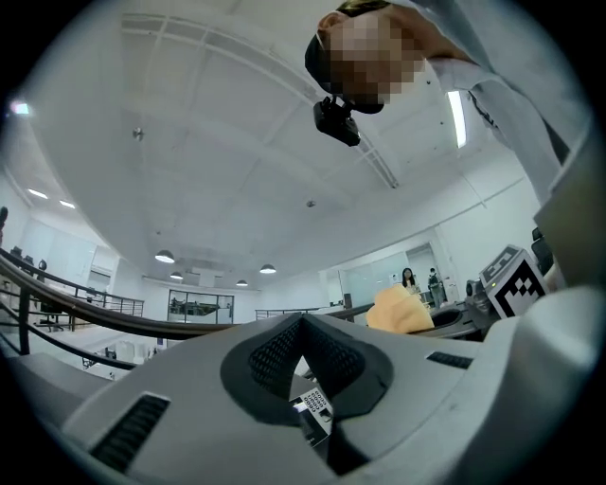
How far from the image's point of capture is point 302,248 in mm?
4746

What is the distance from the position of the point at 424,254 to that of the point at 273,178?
16.271ft

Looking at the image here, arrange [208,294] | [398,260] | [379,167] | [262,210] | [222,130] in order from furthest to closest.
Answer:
[208,294] > [398,260] > [262,210] > [379,167] > [222,130]

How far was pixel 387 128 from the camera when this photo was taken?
1.770 m

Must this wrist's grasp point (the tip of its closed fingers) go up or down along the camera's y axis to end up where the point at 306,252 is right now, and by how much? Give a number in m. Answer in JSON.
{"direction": "down", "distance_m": 0.251}

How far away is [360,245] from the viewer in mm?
3345

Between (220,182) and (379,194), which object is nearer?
(220,182)

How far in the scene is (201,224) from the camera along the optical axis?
3.655 meters

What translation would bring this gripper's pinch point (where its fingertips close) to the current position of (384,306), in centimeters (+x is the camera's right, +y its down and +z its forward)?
(11.2, 4.0, 7.3)

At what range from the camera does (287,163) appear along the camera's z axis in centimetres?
242.8

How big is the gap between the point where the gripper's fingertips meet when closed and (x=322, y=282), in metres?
4.633

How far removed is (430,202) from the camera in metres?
2.262

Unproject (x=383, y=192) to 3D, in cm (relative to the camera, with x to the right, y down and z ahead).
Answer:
(191.2, -119.2, 302.0)

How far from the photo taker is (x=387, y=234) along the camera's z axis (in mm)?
2883

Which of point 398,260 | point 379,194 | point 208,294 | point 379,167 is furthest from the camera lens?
point 208,294

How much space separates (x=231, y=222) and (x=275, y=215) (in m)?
1.292

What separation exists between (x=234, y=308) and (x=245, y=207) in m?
4.988

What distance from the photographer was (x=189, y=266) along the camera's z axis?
504.8 cm

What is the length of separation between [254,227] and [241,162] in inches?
84.80

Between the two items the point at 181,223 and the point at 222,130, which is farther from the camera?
the point at 181,223

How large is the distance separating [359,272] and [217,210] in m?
5.105

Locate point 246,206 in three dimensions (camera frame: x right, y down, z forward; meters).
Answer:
(-1.414, -0.932, 3.398)

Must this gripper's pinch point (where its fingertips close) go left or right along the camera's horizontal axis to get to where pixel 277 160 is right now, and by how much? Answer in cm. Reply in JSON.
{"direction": "left", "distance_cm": 45.9}

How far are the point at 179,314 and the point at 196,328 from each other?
6.931 metres

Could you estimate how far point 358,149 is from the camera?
2.045 metres

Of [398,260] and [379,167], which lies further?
[398,260]

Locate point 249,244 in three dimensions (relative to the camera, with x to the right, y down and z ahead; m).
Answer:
(-1.943, 0.065, 5.014)
